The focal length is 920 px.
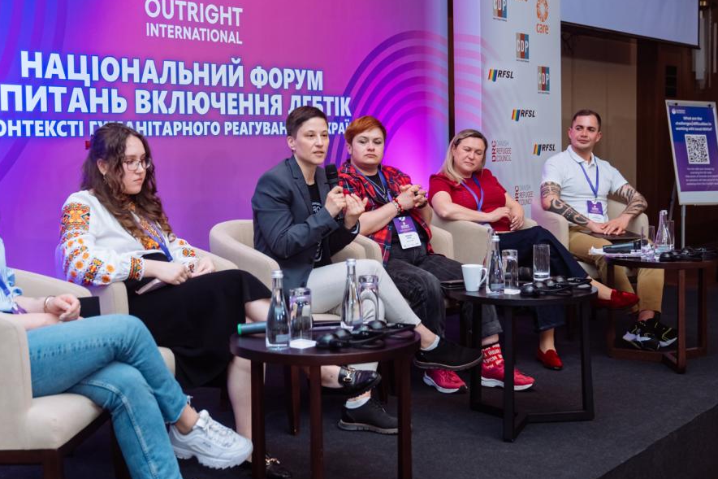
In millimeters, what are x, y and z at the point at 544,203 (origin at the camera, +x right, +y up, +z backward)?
(1012, 197, -5083)

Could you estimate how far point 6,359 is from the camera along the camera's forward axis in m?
2.12

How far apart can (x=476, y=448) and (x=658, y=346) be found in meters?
1.64

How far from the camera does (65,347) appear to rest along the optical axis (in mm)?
2243

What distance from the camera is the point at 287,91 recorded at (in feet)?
15.0

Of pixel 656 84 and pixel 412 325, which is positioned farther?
pixel 656 84

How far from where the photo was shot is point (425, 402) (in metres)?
3.61

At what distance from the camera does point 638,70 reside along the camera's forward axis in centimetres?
909

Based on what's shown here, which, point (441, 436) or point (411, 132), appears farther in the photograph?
point (411, 132)

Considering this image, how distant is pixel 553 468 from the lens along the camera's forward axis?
286cm

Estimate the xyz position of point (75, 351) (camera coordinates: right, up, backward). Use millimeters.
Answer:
(-694, -275, -2254)

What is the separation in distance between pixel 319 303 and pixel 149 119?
3.76 ft

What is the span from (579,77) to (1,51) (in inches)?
237

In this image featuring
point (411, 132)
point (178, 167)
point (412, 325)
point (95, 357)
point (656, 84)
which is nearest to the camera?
point (95, 357)

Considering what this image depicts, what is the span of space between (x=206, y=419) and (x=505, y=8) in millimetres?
3790

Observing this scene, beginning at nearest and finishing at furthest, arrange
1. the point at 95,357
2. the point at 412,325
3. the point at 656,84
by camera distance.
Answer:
1. the point at 95,357
2. the point at 412,325
3. the point at 656,84

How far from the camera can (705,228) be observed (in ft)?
33.0

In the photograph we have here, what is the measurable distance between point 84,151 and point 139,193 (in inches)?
23.3

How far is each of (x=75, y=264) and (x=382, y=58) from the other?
2.79 meters

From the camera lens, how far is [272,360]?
2409mm

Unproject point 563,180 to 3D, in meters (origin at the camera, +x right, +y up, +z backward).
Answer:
(1.14, 0.33, -5.21)

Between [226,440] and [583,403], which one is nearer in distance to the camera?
[226,440]

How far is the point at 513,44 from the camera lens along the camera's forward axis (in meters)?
5.77
